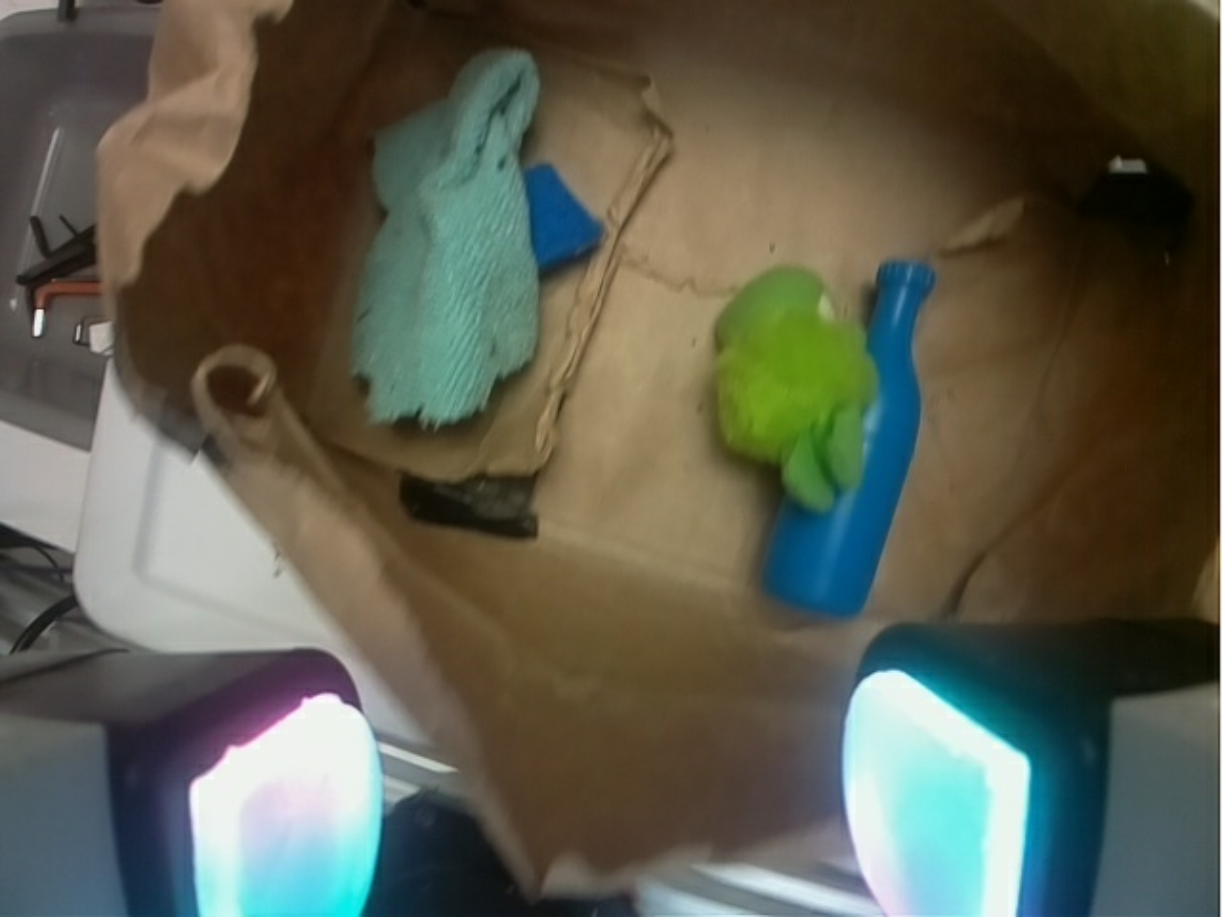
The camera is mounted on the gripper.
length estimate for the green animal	7.0 cm
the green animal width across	4.4 cm
